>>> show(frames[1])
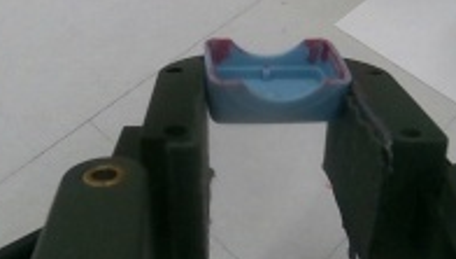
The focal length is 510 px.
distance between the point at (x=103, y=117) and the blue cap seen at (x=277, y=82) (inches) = 4.3
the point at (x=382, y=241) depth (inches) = 3.2
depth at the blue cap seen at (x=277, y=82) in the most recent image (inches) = 3.3
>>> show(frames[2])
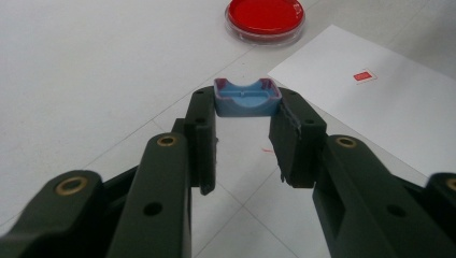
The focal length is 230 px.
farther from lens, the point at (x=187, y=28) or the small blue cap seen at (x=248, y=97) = point at (x=187, y=28)
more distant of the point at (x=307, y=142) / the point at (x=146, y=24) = point at (x=146, y=24)
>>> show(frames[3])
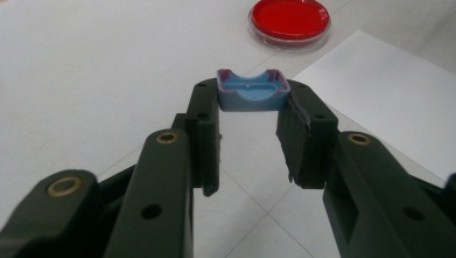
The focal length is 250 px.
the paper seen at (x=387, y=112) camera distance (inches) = 7.4
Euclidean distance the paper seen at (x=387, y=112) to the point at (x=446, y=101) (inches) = 2.0
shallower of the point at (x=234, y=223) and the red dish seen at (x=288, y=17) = point at (x=234, y=223)
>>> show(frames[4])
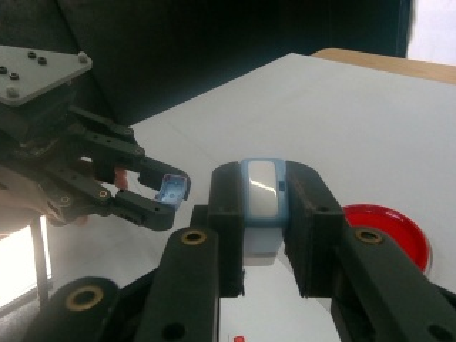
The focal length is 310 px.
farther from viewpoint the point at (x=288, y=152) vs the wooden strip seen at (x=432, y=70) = wooden strip seen at (x=432, y=70)
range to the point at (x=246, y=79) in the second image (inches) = 7.8
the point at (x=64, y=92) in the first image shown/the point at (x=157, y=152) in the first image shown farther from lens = point at (x=64, y=92) in the first image shown
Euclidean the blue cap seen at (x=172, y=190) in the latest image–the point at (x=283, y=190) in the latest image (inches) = 5.3
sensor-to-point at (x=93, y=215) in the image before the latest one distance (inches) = 2.4
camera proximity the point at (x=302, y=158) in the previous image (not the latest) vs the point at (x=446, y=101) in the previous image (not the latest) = point at (x=302, y=158) in the previous image (not the latest)
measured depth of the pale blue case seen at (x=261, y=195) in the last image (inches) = 3.5
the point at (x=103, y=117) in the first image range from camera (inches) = 7.1
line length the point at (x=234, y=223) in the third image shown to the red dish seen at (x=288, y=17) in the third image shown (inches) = 7.9
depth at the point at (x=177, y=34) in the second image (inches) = 9.3
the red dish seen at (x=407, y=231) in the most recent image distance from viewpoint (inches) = 8.6
